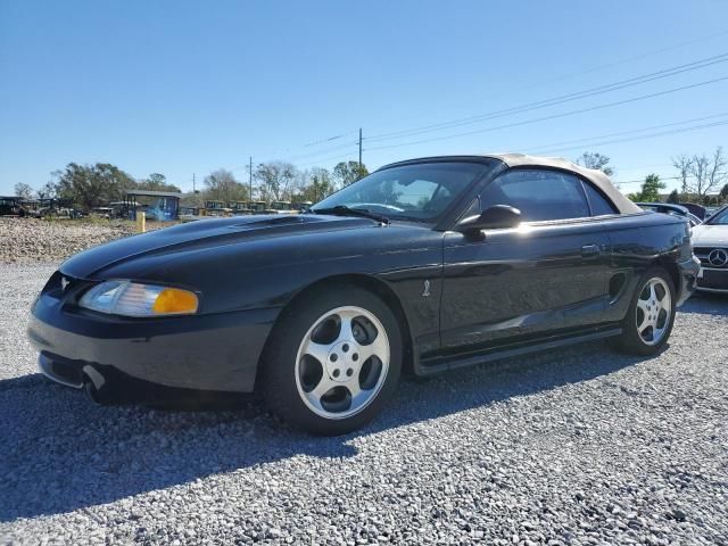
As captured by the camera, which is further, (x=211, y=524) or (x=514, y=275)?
(x=514, y=275)

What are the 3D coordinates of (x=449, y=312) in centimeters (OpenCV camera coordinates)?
(46, 21, 290)

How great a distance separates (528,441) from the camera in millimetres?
2541

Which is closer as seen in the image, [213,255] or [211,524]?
[211,524]

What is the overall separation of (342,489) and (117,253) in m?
1.61

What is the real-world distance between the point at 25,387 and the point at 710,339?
5240 millimetres

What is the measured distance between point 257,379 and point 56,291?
43.8 inches

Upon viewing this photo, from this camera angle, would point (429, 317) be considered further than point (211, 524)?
Yes

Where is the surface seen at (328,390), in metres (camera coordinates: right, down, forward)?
(-0.17, 0.56, 2.57)

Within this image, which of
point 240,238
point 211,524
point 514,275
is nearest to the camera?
point 211,524

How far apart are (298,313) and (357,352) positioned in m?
0.38

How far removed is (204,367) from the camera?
2.27m

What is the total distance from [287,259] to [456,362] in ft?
3.69

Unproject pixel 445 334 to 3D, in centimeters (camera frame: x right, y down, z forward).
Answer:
(44, 33, 290)

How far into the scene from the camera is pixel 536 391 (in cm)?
325

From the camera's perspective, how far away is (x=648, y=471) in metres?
2.27

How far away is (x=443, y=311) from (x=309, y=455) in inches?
40.5

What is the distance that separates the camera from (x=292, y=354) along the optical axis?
2.42 m

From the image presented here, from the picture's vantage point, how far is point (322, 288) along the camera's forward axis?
2.56m

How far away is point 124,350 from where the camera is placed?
7.18 ft

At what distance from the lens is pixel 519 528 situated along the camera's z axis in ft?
6.02

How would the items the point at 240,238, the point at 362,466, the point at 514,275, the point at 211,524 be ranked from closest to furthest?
1. the point at 211,524
2. the point at 362,466
3. the point at 240,238
4. the point at 514,275

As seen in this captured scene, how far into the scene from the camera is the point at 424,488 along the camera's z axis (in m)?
2.09
